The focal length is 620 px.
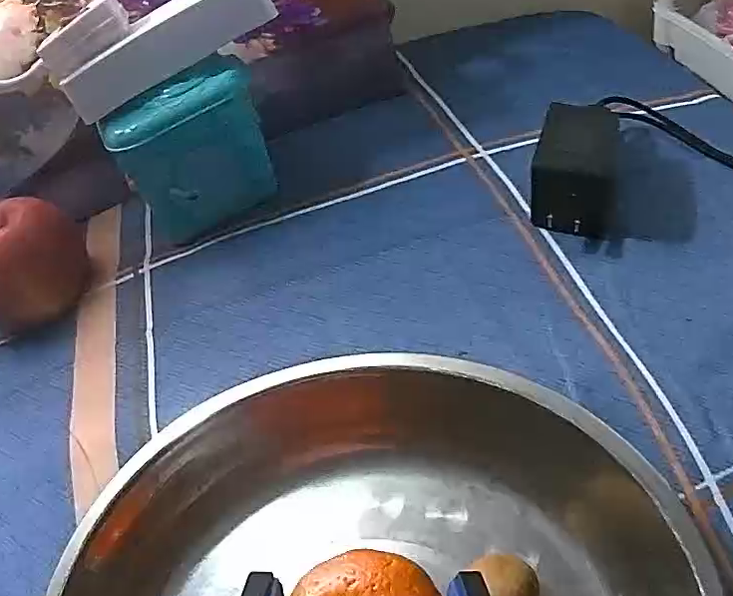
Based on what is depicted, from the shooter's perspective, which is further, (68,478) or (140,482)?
(68,478)

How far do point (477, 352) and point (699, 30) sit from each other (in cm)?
36.8

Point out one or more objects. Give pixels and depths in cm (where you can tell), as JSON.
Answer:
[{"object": "brown kiwi", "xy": [507, 588]}, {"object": "bowl", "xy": [362, 380], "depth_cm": 21.7}]

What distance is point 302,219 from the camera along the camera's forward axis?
1.074ft

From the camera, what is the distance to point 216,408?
21.7cm

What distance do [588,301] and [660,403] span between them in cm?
5.8

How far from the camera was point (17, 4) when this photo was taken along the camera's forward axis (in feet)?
0.970

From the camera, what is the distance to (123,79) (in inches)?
11.12

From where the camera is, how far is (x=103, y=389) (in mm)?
272

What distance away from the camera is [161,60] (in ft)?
0.930

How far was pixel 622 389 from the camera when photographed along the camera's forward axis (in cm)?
22.3

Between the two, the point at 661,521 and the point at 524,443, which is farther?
the point at 524,443

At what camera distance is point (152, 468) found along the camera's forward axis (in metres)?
0.208

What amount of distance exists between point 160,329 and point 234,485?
0.106m

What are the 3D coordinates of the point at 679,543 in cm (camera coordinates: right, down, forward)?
(9.4, 6.8, 15.3)

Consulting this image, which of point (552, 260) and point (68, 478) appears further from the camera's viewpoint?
point (552, 260)

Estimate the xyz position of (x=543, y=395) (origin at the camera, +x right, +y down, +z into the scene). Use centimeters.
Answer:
(5.8, 3.1, 19.4)

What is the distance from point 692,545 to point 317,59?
0.338 metres
